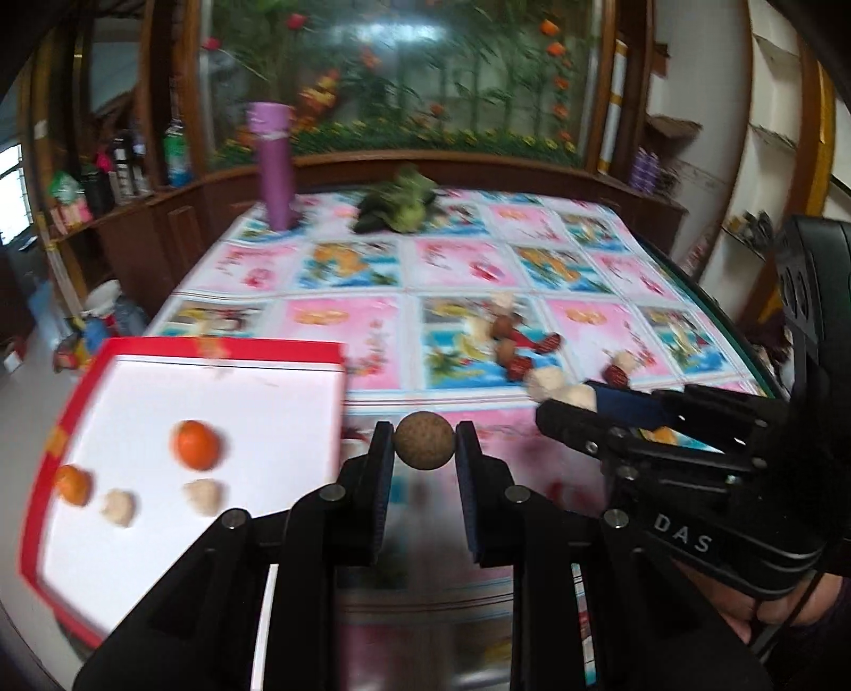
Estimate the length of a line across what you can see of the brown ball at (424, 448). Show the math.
True size ≈ 2.1 cm
Edges: (424, 411), (424, 470)
Apparent size = 470 - 411 = 59 px
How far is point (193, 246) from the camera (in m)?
1.13
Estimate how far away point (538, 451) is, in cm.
20.9
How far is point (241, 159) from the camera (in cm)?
101.7
